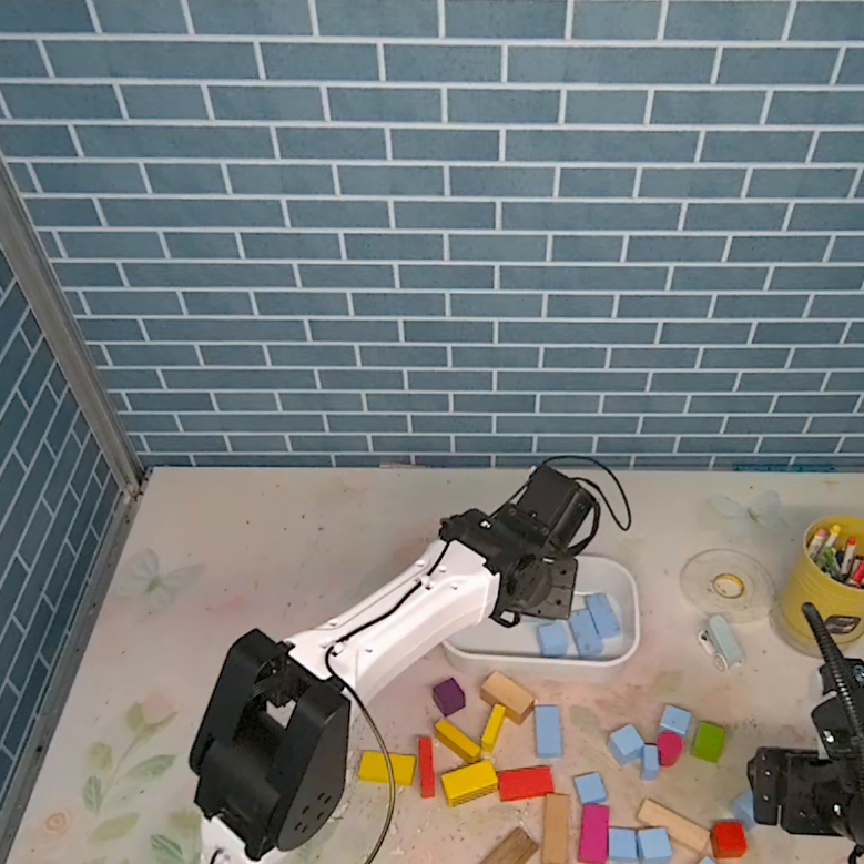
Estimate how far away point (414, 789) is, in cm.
91.9
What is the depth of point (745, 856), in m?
0.871
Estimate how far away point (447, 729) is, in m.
0.947
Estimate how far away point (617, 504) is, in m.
1.202
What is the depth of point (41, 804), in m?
0.910
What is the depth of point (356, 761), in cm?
93.6
